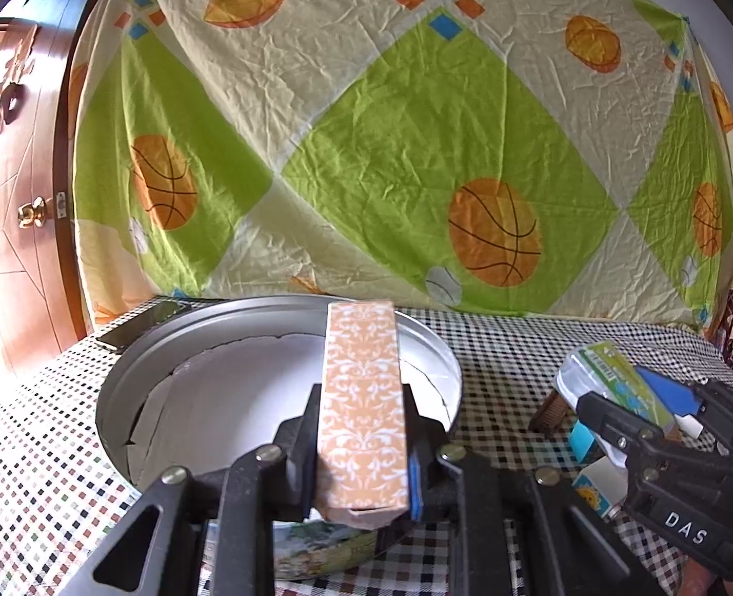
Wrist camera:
Input: What's the length of the vector from point (515, 204) to point (142, 89)? Answer in centimetres. Return JSON.
Output: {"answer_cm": 62.1}
Input: What's the length of the vector from point (178, 241) to point (121, 288)? Answer in centimetres. Return JSON.
Output: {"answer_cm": 21.4}
Input: What's the length of the vector from point (240, 417) to point (226, 400)? Answer in centimetres. Return JSON.
Output: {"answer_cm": 2.7}
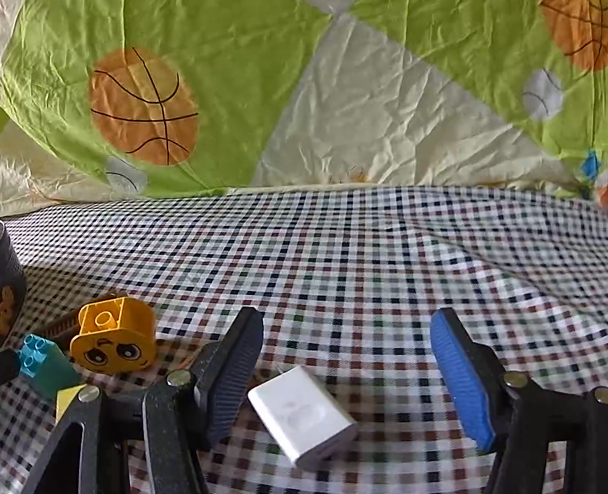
Input: What's the length of the vector from point (399, 14) to point (546, 335)? Answer in centimetres. Return JSON.
Output: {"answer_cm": 32.6}
Input: What's the length of the vector from point (352, 374) to point (400, 196)? Answer in centimetres. Return JSON.
Output: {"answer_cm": 23.0}
Input: What's the length of the vector from point (448, 409) to point (255, 222)? Answer in centimetres. Return JSON.
Output: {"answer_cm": 25.8}
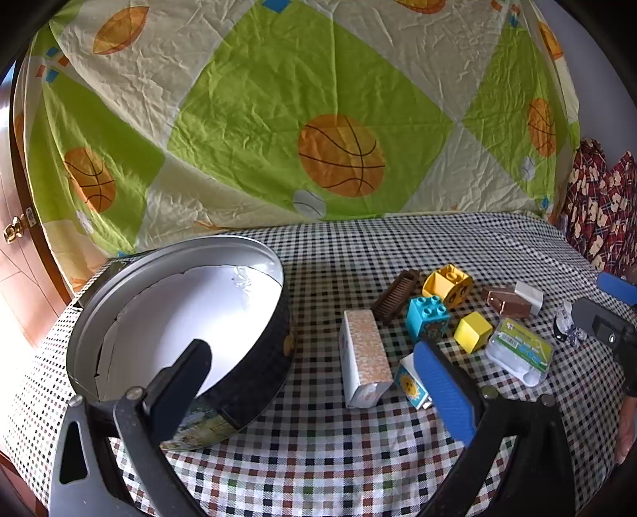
Input: What's the length of the vector from point (385, 474) to point (272, 363)? Answer in centimetres. Return JSON.
Output: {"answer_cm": 12.3}
Input: What's the length of the vector from point (303, 233) to point (491, 393)? Answer in centimetres. Return JSON.
Output: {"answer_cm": 40.0}
Input: What's the length of the vector from point (131, 283) to point (313, 75)? Answer in centimetres. Return JSON.
Output: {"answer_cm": 41.9}
